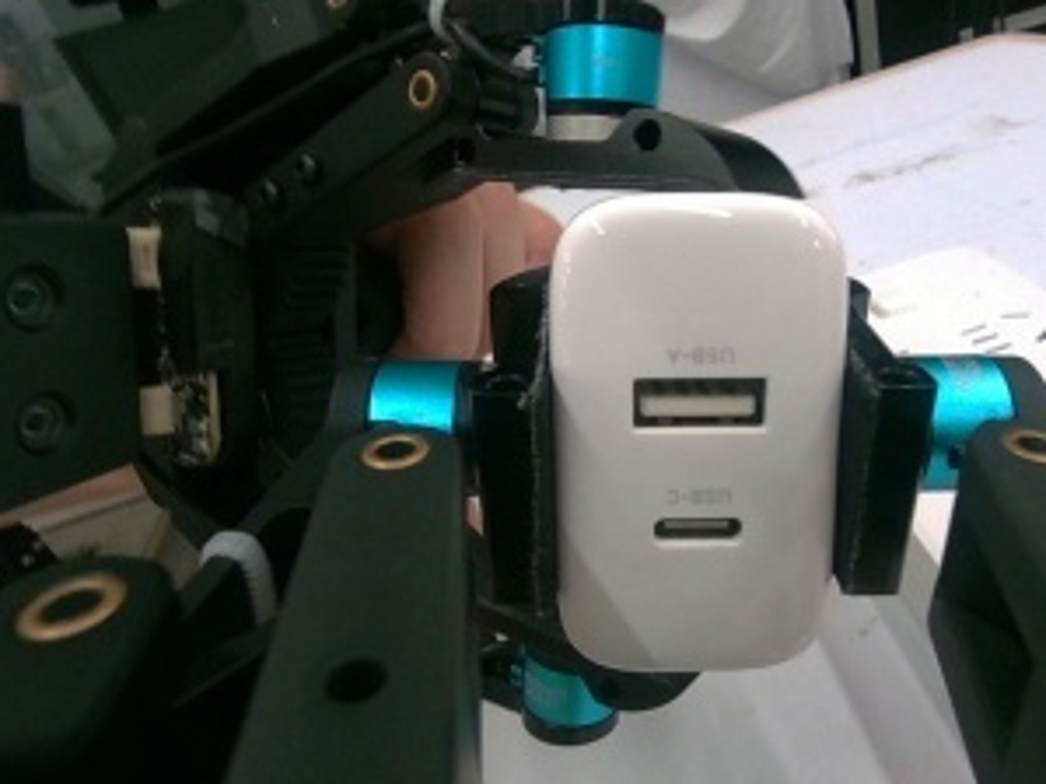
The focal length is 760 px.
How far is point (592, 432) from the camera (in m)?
0.09
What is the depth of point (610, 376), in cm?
9.0
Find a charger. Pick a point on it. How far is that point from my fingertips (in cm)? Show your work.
Where the fingertips would meet: at (672, 413), depth ≈ 11.2 cm
Charger: at (697, 278), depth ≈ 8.8 cm
Forward = object depth - fingertip depth = 8.8 - 11.2 = -2.4 cm
Right of the fingertips ≈ 0.1 cm
Down from the fingertips ≈ -1.7 cm
Straight-line distance = √(forward² + right² + down²) = √((-2.4)² + 0.1² + (-1.7)²) = 2.9 cm
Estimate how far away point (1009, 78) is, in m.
0.52
